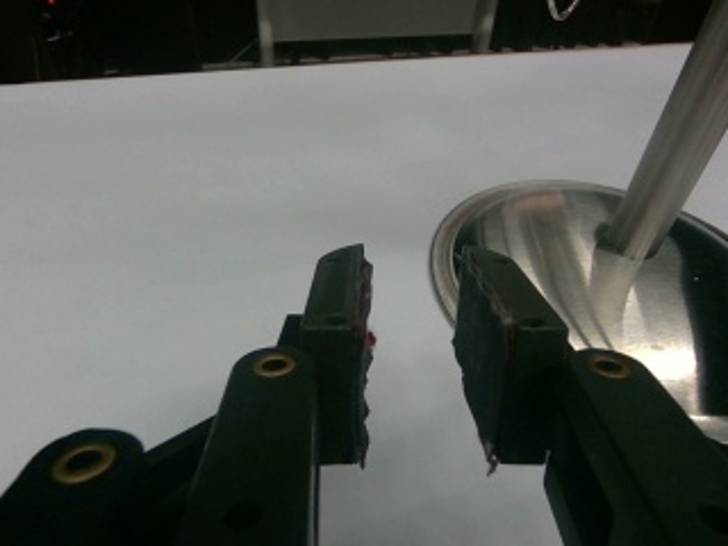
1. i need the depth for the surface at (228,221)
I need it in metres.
0.223 metres
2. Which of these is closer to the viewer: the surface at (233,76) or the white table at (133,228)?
The white table at (133,228)
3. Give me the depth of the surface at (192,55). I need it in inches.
57.6 inches
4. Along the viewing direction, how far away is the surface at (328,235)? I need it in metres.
0.220 metres
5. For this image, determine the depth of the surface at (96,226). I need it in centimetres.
21.7 centimetres
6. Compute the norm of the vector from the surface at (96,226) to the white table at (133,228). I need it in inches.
0.6 inches
